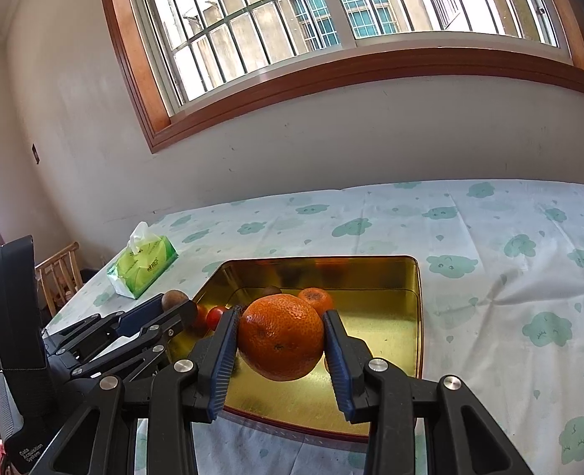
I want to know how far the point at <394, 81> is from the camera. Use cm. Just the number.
47.5
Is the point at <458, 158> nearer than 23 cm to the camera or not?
no
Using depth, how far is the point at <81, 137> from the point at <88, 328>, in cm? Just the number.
146.3
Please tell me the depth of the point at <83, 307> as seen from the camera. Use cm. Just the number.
43.2
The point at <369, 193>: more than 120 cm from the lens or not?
no
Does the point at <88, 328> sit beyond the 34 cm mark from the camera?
no
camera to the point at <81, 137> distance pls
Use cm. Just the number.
99.2
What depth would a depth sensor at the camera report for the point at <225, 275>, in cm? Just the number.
32.4
